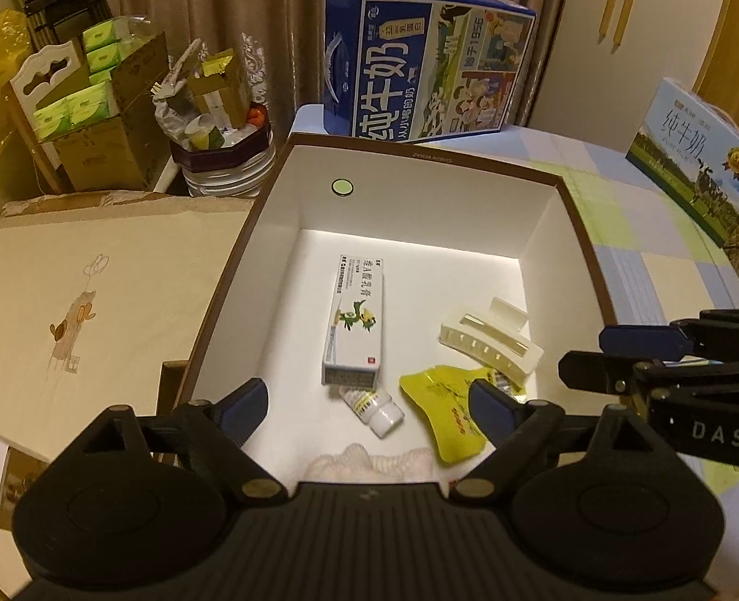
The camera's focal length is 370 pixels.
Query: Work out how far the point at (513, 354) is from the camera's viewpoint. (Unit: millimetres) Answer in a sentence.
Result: Measured from the camera, the point at (513, 354) is 269 millimeters away.
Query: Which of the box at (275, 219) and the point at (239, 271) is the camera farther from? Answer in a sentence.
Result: Given the box at (275, 219) and the point at (239, 271), the farther one from the lens is the box at (275, 219).
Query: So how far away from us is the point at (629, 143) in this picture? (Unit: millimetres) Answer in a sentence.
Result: Along the camera's viewing axis, the point at (629, 143) is 691 millimeters out.
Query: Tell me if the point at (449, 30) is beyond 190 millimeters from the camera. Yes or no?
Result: yes
